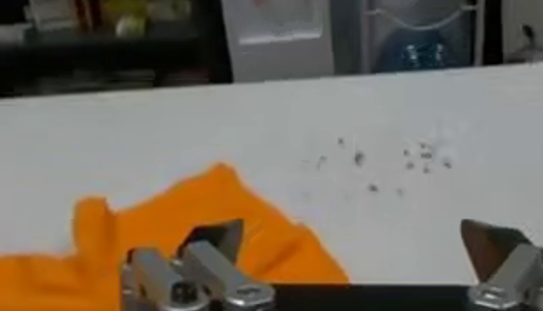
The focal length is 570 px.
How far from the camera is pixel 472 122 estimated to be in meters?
0.477

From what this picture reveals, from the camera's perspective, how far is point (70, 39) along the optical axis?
1.812 m

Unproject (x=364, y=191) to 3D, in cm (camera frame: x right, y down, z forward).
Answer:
(6.9, 2.6, 42.0)

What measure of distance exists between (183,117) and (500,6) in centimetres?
152.2

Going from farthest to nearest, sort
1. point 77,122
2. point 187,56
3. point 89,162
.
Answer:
point 187,56 > point 77,122 > point 89,162

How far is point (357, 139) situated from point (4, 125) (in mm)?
354

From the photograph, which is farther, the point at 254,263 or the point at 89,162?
the point at 89,162

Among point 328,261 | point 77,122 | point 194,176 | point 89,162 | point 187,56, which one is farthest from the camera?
point 187,56

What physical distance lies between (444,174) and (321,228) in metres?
0.107

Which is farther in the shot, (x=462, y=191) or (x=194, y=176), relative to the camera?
(x=194, y=176)

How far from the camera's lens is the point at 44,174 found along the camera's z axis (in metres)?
0.500

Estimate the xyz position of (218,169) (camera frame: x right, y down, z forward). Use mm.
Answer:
(-39, 10, 448)

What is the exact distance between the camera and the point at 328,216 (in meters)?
0.404

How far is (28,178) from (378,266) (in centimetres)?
30.9

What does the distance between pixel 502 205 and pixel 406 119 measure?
137mm

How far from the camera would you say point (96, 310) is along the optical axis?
35.9 centimetres

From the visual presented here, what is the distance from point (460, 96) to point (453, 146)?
0.087 m

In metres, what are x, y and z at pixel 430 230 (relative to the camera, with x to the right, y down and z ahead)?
(0.106, 0.049, 0.376)

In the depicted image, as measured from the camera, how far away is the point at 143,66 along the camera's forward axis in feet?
6.788

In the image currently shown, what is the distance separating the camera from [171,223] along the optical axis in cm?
41.8

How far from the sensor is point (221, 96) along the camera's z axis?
0.581 meters

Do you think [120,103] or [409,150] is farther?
[120,103]

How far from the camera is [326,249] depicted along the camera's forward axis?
37.6cm
